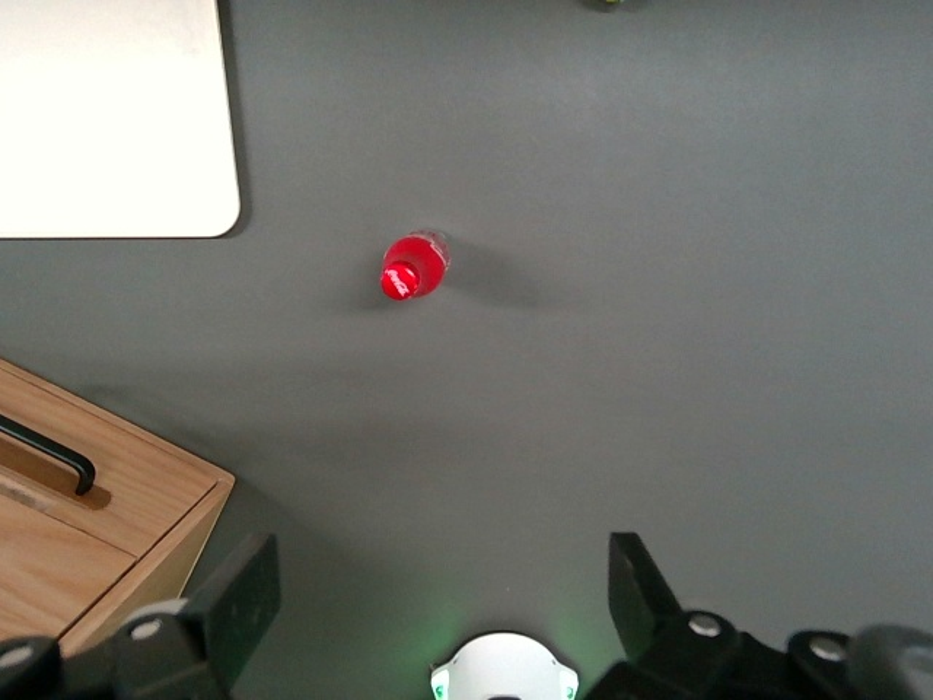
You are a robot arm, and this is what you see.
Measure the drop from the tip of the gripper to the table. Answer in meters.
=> 0.460 meters
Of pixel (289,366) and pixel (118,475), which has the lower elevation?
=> pixel (289,366)
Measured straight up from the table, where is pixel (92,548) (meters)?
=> 0.178 meters
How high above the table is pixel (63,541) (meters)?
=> 0.184 meters
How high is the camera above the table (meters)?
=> 0.593 meters
